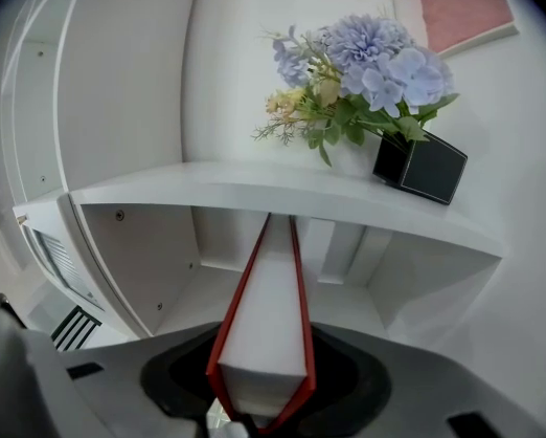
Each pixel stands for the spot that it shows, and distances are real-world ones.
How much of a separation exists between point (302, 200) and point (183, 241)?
315 millimetres

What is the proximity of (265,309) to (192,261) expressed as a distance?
0.339m

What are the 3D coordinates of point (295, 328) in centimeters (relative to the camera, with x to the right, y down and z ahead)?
(1.2, 5.6, 7.0)

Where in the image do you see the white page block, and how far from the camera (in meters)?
[266,326], 0.070 meters

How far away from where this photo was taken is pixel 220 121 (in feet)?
0.866

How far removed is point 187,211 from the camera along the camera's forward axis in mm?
322

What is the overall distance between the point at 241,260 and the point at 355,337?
1.162 ft

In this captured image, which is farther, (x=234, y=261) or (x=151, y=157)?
(x=234, y=261)

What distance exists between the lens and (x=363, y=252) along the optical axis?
1.134ft

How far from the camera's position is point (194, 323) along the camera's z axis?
0.240m

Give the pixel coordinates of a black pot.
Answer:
(421, 166)

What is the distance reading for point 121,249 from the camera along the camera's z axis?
16.0 cm

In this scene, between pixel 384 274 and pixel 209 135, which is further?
pixel 384 274

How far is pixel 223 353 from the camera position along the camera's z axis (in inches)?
2.12

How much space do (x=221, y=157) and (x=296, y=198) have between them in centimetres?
25.3

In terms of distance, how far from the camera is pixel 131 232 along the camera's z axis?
17.7cm

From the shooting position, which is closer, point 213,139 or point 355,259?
point 213,139

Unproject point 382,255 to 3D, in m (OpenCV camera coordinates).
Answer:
(0.270, 0.082, 0.341)

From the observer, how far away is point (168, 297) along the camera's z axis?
25.7cm
